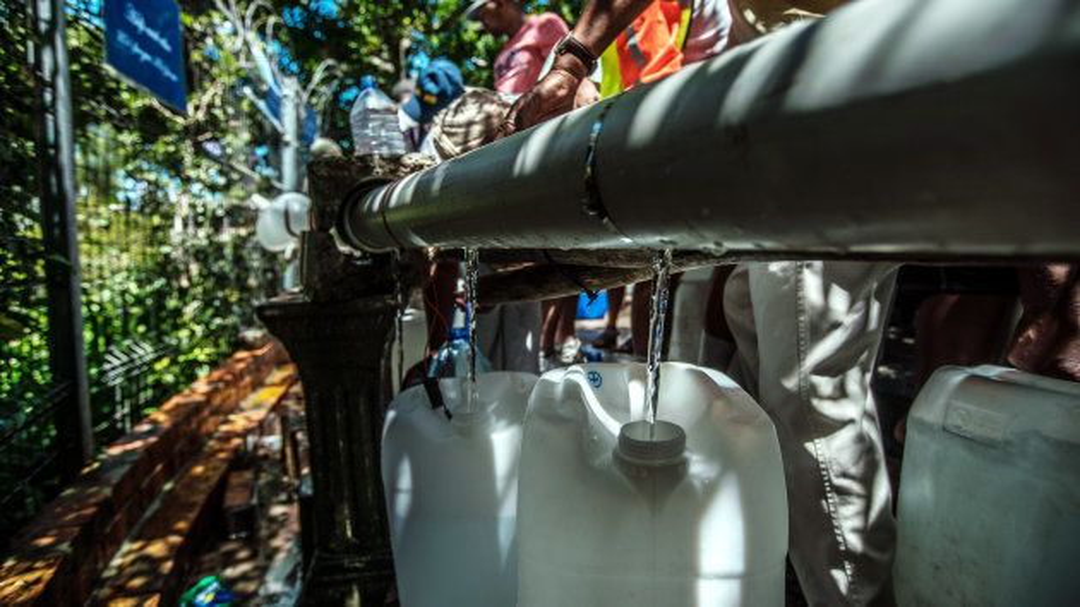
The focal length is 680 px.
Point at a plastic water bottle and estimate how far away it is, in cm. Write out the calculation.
Location: (376, 122)
Opposite edges: (364, 78), (384, 155)
Apparent span = √((384 - 364)² + (155 - 78)²) = 80 px
Real span ≈ 20.0 cm
Depth = focal length · real span / apparent span = 680 · 20.0 / 80 = 170.0 cm
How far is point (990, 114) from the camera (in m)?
0.45
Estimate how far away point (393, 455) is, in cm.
114.6
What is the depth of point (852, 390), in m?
1.20
